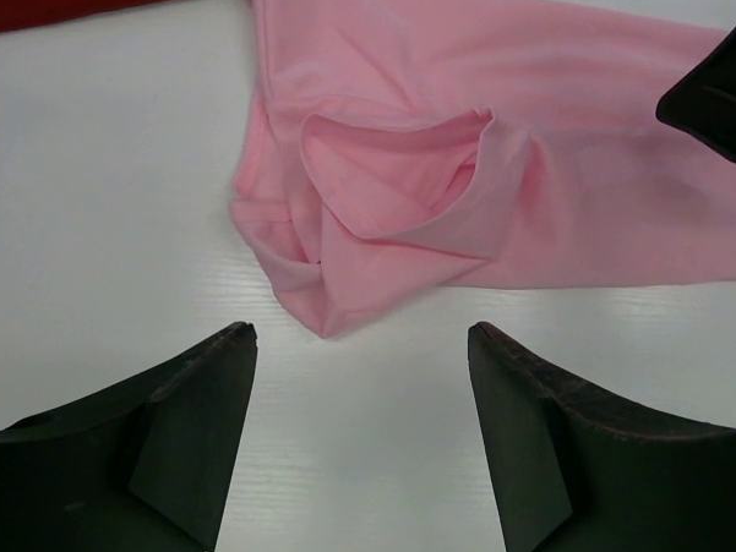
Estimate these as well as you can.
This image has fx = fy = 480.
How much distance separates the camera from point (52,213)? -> 12.7 inches
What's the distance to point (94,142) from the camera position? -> 12.9 inches
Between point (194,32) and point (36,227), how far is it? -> 6.7 inches
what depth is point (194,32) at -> 13.3 inches
